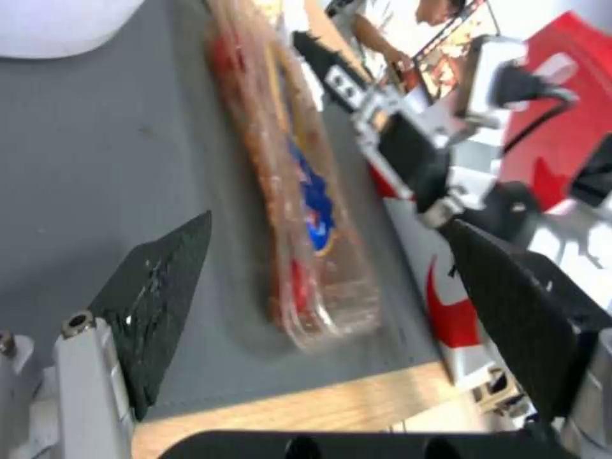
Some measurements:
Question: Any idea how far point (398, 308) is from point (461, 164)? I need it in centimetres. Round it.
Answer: about 19 cm

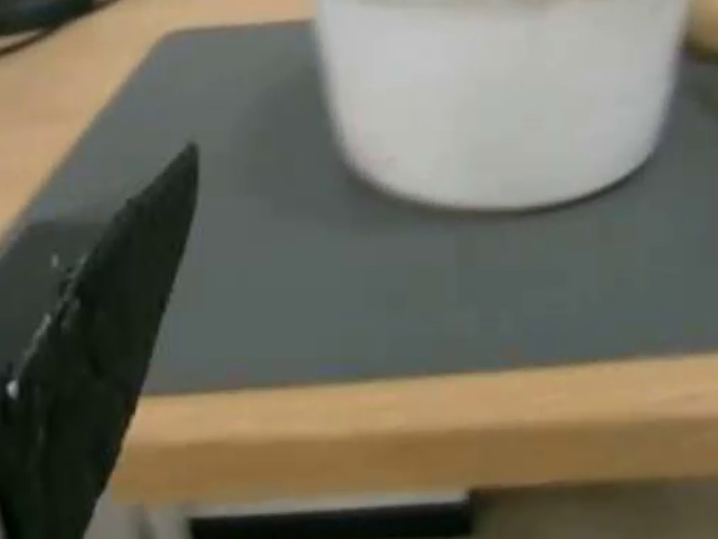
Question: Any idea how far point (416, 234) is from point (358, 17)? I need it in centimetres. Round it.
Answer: about 9 cm

